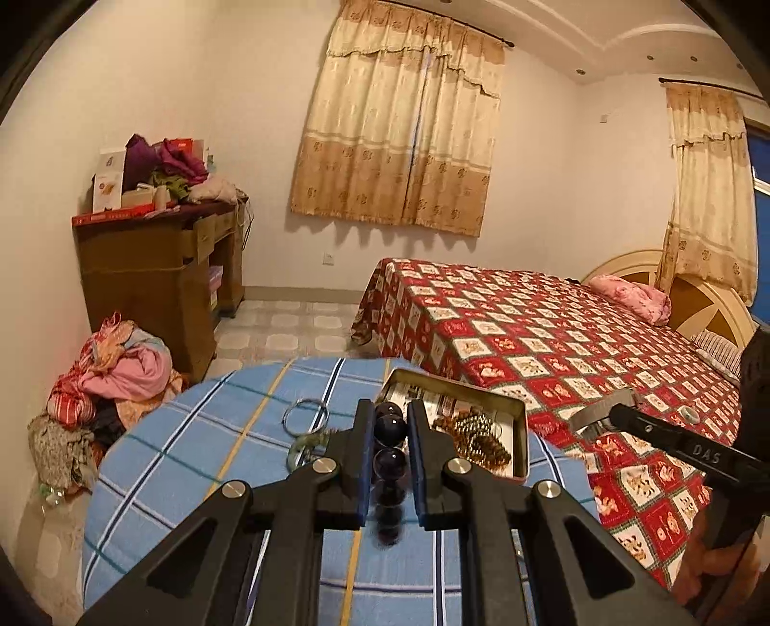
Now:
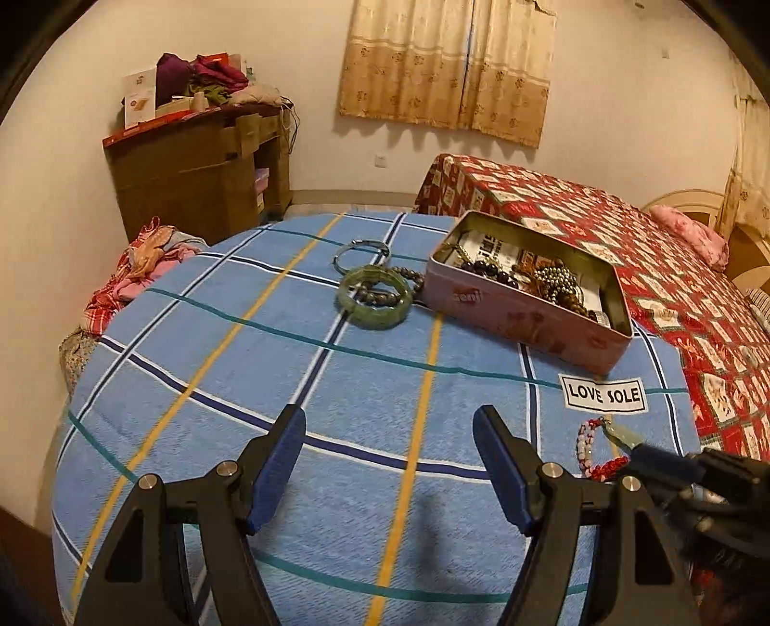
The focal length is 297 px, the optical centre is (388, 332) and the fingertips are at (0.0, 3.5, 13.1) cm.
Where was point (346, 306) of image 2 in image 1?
[294, 468]
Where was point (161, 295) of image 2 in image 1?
[145, 447]
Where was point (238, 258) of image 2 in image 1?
[205, 415]
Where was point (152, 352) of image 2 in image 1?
[150, 502]
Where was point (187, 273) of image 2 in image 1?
[164, 426]
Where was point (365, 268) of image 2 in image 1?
[308, 436]
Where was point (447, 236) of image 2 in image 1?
[377, 392]
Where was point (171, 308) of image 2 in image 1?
[157, 462]
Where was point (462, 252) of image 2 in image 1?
[390, 402]
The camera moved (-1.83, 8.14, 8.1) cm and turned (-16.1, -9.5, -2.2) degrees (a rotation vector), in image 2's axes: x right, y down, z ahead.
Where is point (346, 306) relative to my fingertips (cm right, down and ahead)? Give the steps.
In image 1: (294, 468)
Lens distortion: too large to triangulate
Depth: about 24.2 cm
Right of the camera = (x - centre x) * depth / focal length = (346 - 388) * 24.2 / 297 = -3.4 cm
Down from the camera = (y - centre y) * depth / focal length = (306 - 332) * 24.2 / 297 = -2.1 cm
Offset = (right, down, depth) - fingertips = (-3.4, -2.1, 24.2) - (0.0, 3.5, 13.1) = (-3.4, -5.6, 11.1) cm
Would the fingertips close on that exact spot? no
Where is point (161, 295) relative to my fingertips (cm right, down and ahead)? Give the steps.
In image 1: (145, 447)
Lens distortion: too large to triangulate
Depth: about 22.8 cm
Right of the camera: about -22.3 cm
Down from the camera: about -3.6 cm
Offset = (right, down, depth) - fingertips = (-22.3, -3.6, 22.8) - (0.0, 3.5, 13.1) = (-22.3, -7.1, 9.7) cm
Would the fingertips close on that exact spot? no
